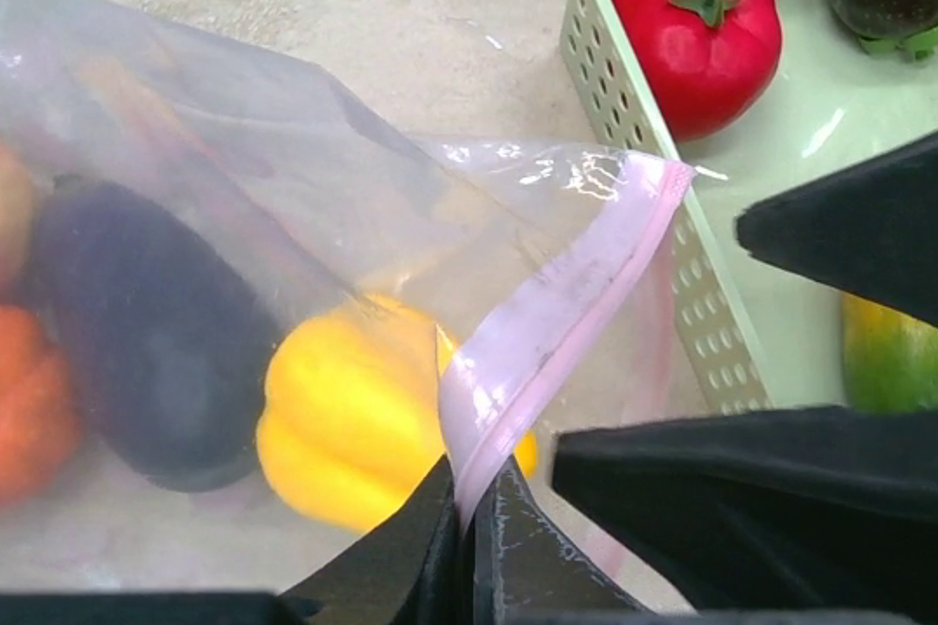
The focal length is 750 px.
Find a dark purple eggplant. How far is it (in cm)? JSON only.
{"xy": [154, 333], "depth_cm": 29.2}
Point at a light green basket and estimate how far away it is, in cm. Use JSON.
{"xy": [608, 65], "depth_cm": 30.1}
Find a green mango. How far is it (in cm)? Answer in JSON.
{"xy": [911, 356], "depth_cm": 30.1}
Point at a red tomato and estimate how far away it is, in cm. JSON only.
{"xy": [695, 20], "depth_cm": 29.7}
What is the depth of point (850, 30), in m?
0.38
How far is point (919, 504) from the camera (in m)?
0.08
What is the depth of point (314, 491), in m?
0.25
